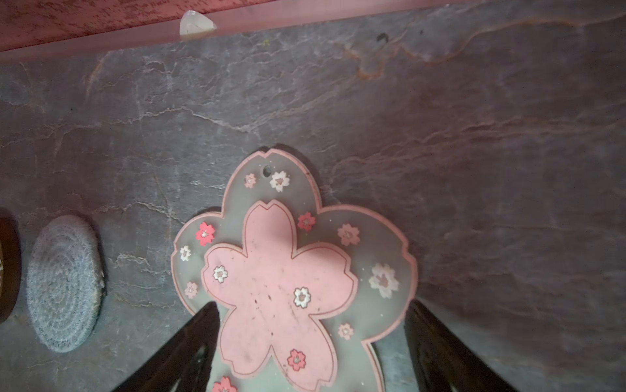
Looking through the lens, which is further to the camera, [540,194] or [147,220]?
[147,220]

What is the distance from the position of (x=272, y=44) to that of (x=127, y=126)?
141mm

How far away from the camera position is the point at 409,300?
10.6 cm

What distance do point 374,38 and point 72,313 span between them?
29.9 cm

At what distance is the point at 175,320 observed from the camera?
15.4cm

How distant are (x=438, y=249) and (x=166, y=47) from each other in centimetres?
22.9

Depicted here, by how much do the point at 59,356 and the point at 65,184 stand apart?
0.145 metres

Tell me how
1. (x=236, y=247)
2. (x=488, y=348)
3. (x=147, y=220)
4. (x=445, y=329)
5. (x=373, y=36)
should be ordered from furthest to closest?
(x=147, y=220) > (x=236, y=247) > (x=373, y=36) > (x=488, y=348) > (x=445, y=329)

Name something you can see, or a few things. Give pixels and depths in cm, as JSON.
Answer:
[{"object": "pink flower coaster", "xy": [291, 282], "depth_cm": 12.6}]

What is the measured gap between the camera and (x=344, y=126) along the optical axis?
0.122 m

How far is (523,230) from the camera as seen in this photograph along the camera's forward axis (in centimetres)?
9.4

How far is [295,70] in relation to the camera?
134 millimetres

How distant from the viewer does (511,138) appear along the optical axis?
0.097 meters

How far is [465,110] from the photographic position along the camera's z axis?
4.06 inches

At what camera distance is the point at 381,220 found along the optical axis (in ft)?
0.368

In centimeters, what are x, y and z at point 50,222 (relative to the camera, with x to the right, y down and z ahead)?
(-24.0, 2.7, 20.3)

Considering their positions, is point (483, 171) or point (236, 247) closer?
point (483, 171)

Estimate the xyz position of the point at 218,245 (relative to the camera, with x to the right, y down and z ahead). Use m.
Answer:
(-0.059, 0.032, 0.144)
